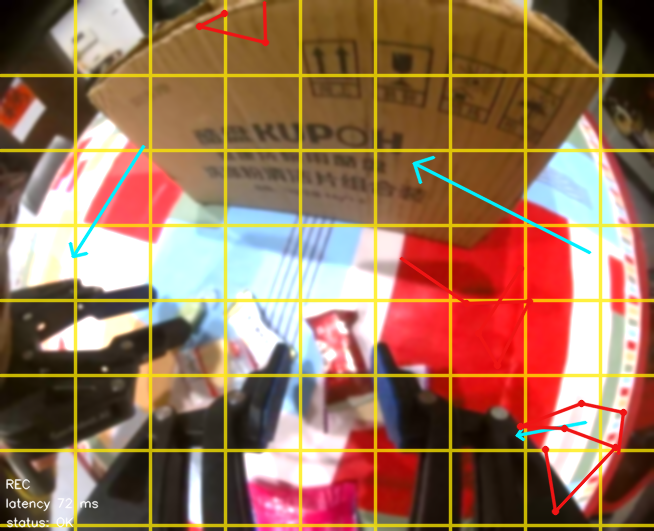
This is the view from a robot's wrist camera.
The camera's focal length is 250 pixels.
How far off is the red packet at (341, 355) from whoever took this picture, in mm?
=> About 135 mm from the camera.
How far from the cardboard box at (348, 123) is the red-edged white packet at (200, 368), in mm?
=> That's roughly 175 mm.
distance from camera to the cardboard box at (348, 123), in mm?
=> Somewhere near 82 mm.
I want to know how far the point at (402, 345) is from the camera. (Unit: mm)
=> 151 mm from the camera.
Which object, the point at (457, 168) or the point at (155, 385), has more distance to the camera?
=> Farther: the point at (155, 385)
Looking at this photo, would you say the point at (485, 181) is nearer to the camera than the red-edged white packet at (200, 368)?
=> Yes
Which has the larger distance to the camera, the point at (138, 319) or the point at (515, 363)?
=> It's the point at (138, 319).
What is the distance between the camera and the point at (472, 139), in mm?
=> About 69 mm from the camera.
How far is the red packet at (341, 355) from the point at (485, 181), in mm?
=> I get 114 mm.
